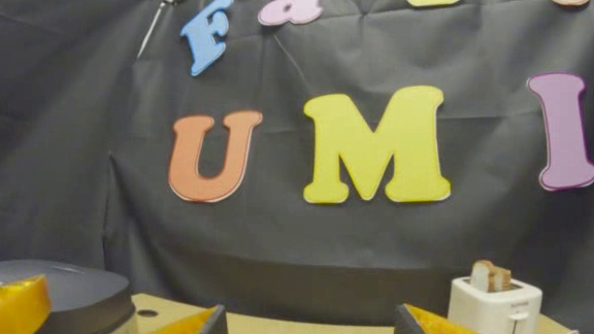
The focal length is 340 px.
### Need depth of pixel (x=257, y=160) from the camera. Give it in inches. Format: JSON
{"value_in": 36.2}

### Estimate the true distance between pixel (x=257, y=160) and pixel (x=140, y=194). Give it in inches. Format: JSON
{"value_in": 18.2}

### I want to know how far pixel (x=251, y=13) is from the camera. Give it in inches. Format: JSON
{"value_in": 44.0}

### Which lies at the greater depth: pixel (x=431, y=67) or pixel (x=140, y=194)? Format: JSON
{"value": "pixel (x=140, y=194)"}

### Compute the depth of pixel (x=469, y=91) in camera coordinates. Give it in inches. Format: JSON
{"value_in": 28.2}

### Do you think pixel (x=216, y=219) or pixel (x=300, y=244) is closer to the camera? Format: JSON
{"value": "pixel (x=300, y=244)"}

### Tell me how far it is between pixel (x=431, y=67) and pixel (x=469, y=91). Give it in inches. Format: JSON
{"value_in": 4.8}

